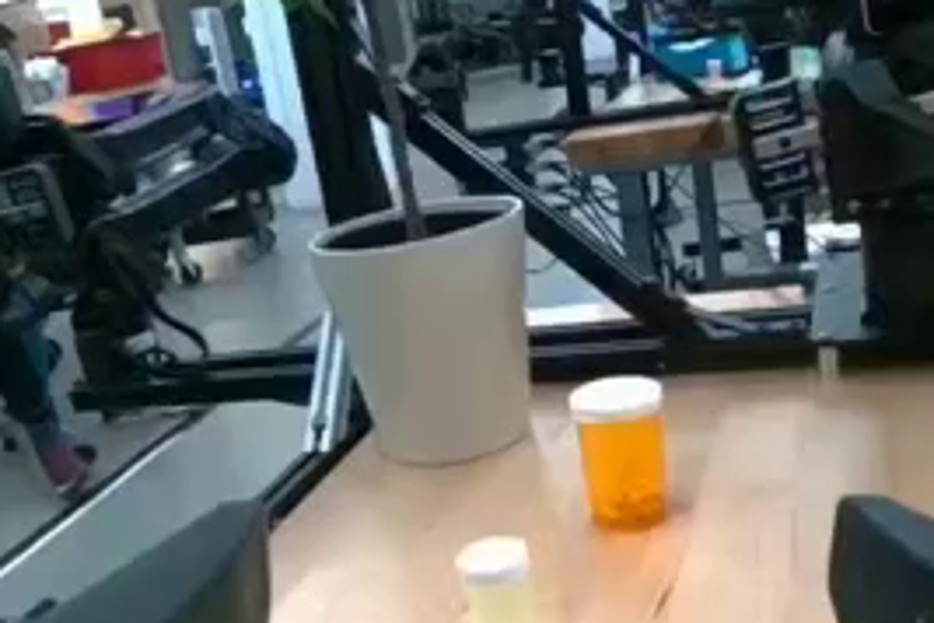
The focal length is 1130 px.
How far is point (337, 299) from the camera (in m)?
0.67
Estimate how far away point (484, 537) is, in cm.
55.4
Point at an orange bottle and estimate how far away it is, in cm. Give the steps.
Pixel: (624, 456)
Opposite edges: (582, 456), (665, 450)
Apparent size = √((665 - 582)² + (456 - 450)²) = 83 px
Actual size ≈ 4.0 cm
Depth = focal length · actual size / apparent size = 1130 · 4.0 / 83 = 54.5 cm
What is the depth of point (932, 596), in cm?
8.7
